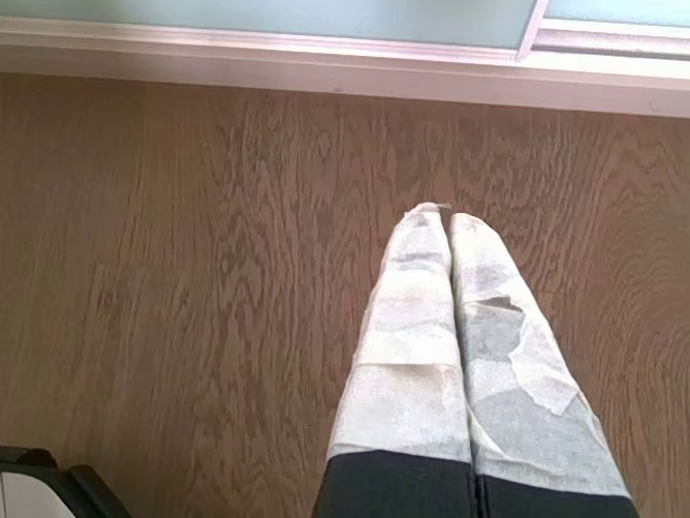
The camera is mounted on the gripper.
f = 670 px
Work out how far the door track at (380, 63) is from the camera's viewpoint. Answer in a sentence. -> The range from the camera to the door track at (380, 63) is 72.9cm.
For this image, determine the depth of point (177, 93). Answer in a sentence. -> Along the camera's viewing axis, point (177, 93) is 78.8cm out.
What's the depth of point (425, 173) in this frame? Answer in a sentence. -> In this image, the depth of point (425, 173) is roughly 75.2cm.
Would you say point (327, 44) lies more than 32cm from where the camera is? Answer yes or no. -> yes
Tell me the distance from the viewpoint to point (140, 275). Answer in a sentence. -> From where the picture was taken, point (140, 275) is about 73.0cm away.
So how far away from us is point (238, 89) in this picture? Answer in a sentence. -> Looking through the camera, point (238, 89) is about 78.7cm away.
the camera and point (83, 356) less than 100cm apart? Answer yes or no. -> yes
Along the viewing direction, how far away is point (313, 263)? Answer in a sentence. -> The range from the camera to point (313, 263) is 72.9cm.
